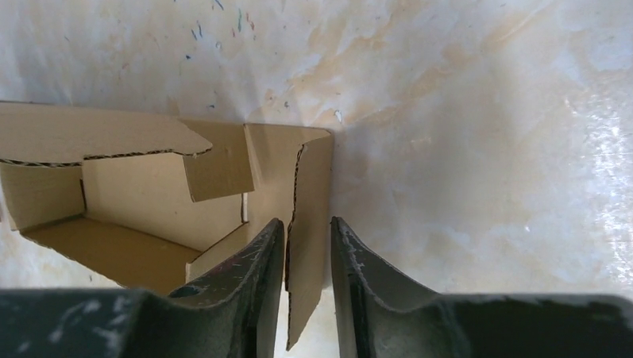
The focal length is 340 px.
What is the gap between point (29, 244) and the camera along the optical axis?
14.15 inches

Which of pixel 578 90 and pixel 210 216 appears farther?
pixel 210 216

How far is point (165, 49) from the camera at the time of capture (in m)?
0.215

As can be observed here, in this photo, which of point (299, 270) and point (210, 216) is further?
point (210, 216)

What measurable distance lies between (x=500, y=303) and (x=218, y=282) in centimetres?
6.2

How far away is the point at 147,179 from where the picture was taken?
24.1cm

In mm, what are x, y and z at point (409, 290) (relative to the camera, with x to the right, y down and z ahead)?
(20, 24, 75)

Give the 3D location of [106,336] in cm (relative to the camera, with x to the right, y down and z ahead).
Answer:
(-1.9, 1.4, 3.1)

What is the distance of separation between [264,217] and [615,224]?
16.0 cm

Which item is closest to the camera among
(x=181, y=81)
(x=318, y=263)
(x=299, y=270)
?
(x=299, y=270)

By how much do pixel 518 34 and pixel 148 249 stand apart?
0.241 meters

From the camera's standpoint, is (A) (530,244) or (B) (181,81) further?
(B) (181,81)

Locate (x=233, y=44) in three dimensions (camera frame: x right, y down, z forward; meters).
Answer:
(-0.046, -0.075, 0.190)

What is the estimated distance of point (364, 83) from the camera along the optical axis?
15.9 centimetres

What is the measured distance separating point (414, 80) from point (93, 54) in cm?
23.6

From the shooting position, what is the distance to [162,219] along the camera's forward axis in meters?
0.244

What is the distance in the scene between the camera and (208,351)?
0.048 m

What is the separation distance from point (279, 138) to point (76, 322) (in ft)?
0.519

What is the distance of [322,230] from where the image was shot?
17.9cm

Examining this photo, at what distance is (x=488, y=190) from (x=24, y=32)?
37.7 cm

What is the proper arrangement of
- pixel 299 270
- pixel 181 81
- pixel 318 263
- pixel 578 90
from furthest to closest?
pixel 181 81
pixel 318 263
pixel 299 270
pixel 578 90

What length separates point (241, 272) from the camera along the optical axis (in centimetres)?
8.6

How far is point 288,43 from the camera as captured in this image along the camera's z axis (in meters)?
0.174
